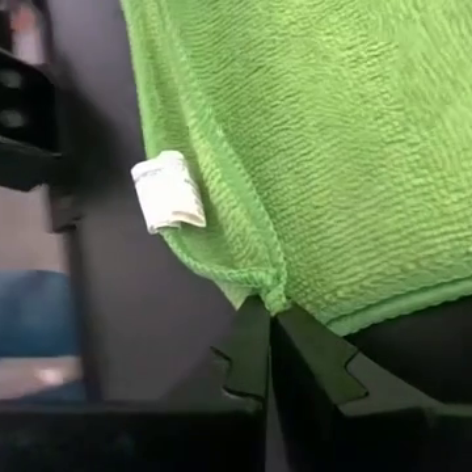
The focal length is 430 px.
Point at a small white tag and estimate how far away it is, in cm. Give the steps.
Location: (167, 192)
Edge pixels: (140, 201), (196, 185)
Size in the image = √((196 - 140)² + (201 - 185)²) = 58 px
Physical size ≈ 1.7 cm
Distance = focal length × physical size / size in the image = 430 × 1.7 / 58 = 12.6 cm
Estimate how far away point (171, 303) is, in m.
0.139
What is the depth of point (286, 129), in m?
0.124
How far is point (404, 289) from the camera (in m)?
0.100
